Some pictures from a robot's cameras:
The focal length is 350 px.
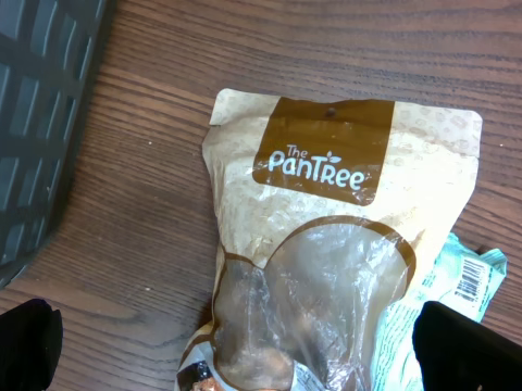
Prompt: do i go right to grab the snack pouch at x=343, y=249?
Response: Yes.

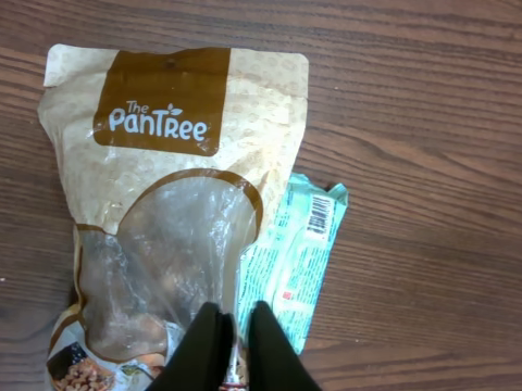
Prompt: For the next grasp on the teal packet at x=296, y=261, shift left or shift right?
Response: Confirmed: right.

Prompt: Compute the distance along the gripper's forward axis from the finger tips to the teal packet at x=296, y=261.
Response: 0.122 m forward.

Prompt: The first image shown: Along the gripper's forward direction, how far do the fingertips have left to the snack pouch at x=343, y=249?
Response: 0.090 m more.

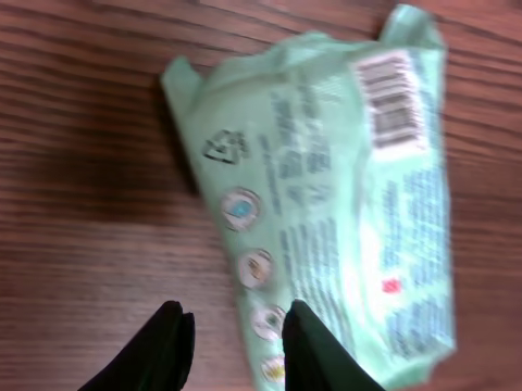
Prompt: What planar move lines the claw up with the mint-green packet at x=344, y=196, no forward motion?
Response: Move 0.035 m right and 0.028 m up to align with the mint-green packet at x=344, y=196.

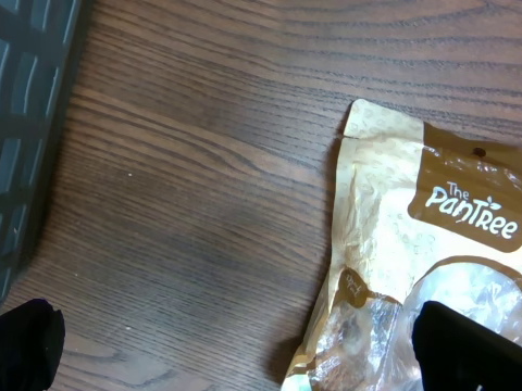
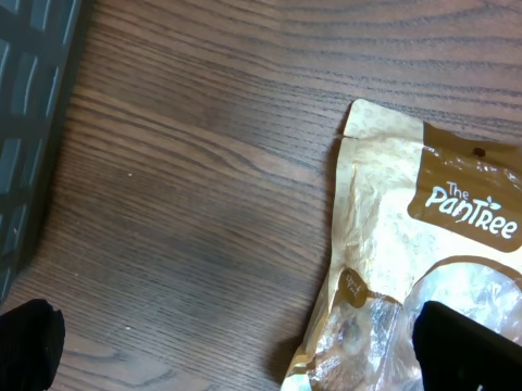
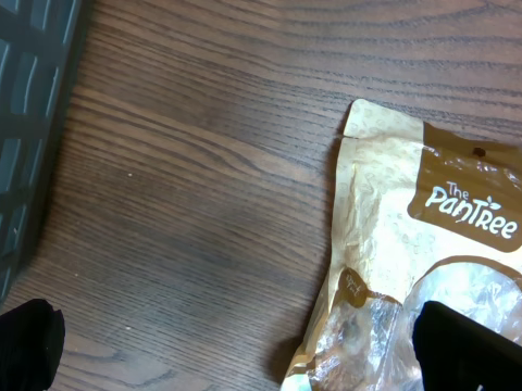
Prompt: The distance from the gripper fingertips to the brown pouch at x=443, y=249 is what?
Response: It's 0.163 m.

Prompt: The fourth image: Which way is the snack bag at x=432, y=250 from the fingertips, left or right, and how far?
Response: Roughly 0.118 m right for the snack bag at x=432, y=250.

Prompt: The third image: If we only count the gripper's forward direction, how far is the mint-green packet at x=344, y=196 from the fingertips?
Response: 0.020 m from the fingertips.

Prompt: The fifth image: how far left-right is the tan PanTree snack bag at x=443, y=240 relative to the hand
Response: Looks like 0.123 m right.

